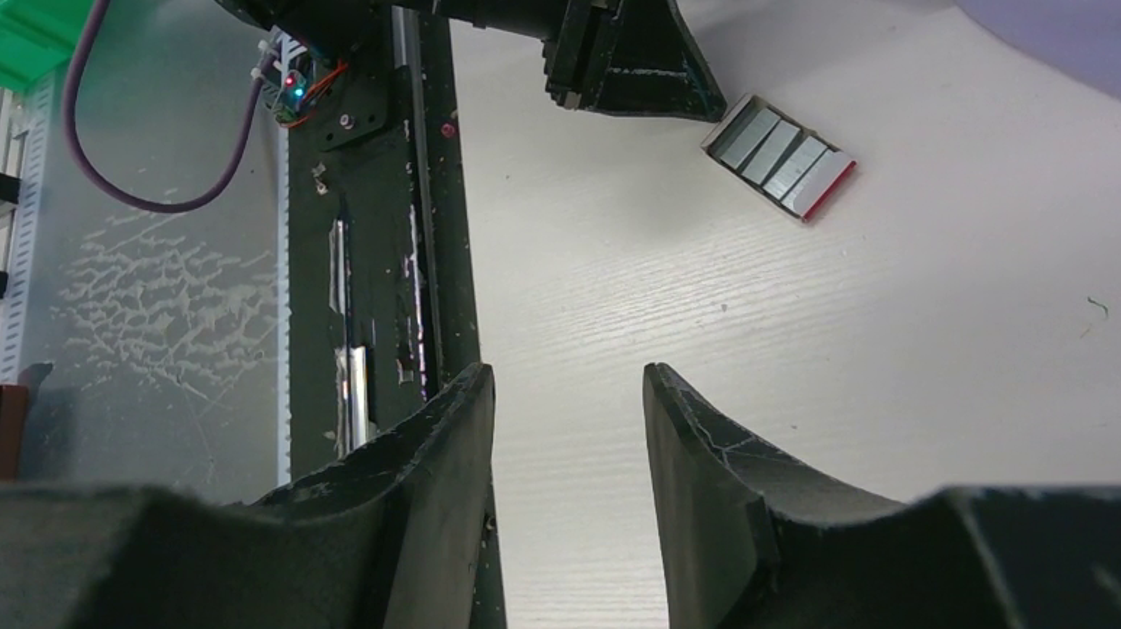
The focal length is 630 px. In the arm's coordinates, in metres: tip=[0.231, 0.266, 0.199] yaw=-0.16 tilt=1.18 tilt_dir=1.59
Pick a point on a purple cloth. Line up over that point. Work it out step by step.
Purple cloth: at (1091, 10)
Spot straight below the gripper: (716, 422)
Offset right in the image ≈ 0.175 m
Offset up in the image ≈ 0.168 m
Image right, in the arm's axes = (cos(yaw), sin(yaw)) = (cos(-0.16), sin(-0.16)) = (0.987, -0.159)
Image up, in the arm's axes = (-sin(yaw), cos(yaw)) = (0.159, 0.987)
Move = offset right × image right + offset up × image up = 0.175 × (0.987, -0.159) + 0.168 × (0.159, 0.987) = (0.199, 0.138) m
Goal = tip + move = (0.231, 0.266) + (0.199, 0.138) = (0.430, 0.404) m
Distance to move = √(0.199² + 0.138²) = 0.242 m
Lined up already (within 0.02 m)? 0.242 ≥ 0.02, so no
